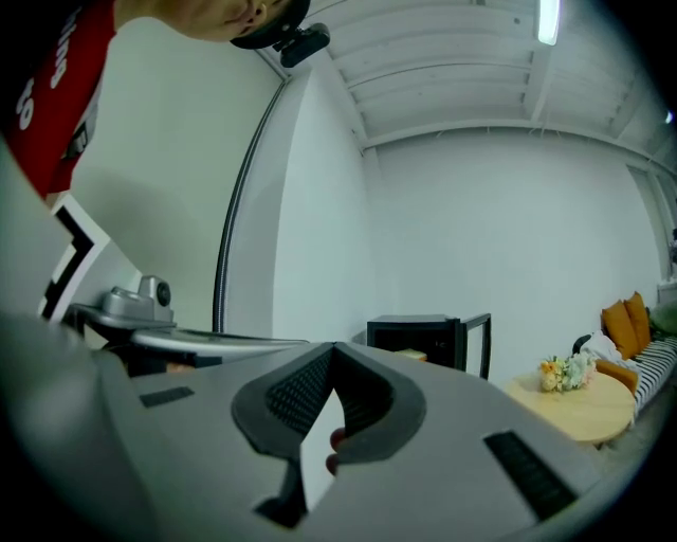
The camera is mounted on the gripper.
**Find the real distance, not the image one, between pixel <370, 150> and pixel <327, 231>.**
1.498 metres

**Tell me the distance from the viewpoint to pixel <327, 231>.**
0.631 metres

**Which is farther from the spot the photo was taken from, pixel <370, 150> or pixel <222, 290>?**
pixel <370, 150>

